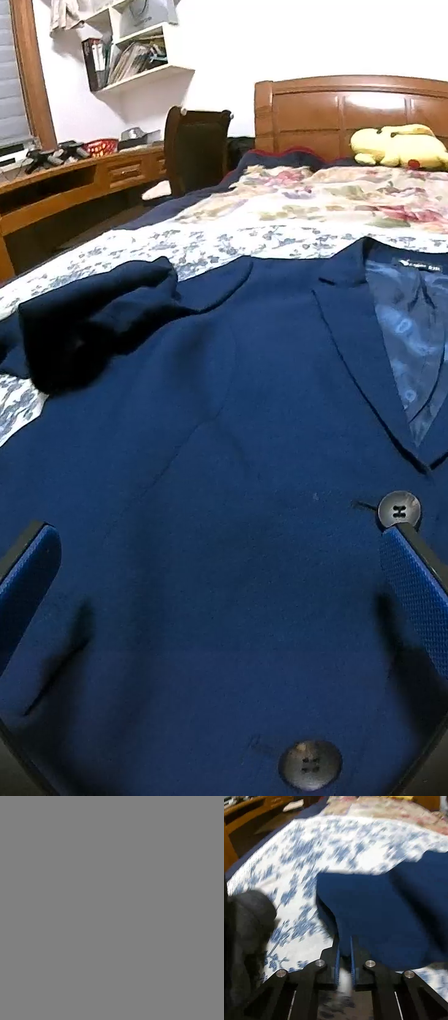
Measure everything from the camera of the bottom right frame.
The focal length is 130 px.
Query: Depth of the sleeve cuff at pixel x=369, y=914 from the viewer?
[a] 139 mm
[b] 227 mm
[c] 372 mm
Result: a
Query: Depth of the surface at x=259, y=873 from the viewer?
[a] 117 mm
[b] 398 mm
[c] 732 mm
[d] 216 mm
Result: d
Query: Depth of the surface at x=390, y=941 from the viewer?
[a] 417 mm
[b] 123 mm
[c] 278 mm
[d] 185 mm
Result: b
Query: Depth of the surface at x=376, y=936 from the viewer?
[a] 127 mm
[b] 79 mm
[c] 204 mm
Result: a
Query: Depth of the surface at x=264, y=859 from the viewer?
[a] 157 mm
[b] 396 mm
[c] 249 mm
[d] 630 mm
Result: c
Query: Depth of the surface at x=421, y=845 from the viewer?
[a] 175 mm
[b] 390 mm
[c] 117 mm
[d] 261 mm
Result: d
